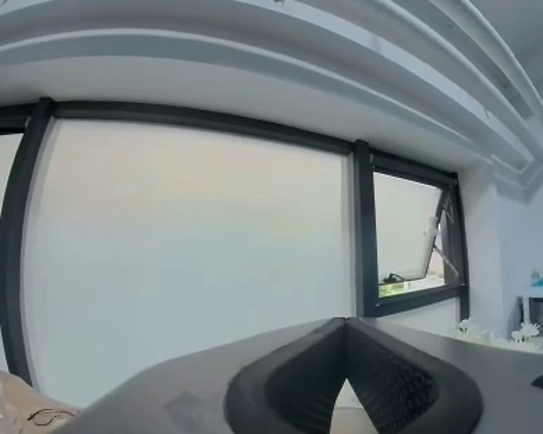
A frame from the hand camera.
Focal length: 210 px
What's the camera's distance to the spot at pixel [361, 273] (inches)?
That's 35.1 in.
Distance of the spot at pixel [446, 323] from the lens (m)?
Depth: 0.998 m.
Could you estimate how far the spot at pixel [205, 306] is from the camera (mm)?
It's 842 mm away.
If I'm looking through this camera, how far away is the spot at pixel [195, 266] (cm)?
Close to 86.4 cm.
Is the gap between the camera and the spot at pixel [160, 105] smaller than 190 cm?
yes
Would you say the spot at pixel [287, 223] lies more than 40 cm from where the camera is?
yes
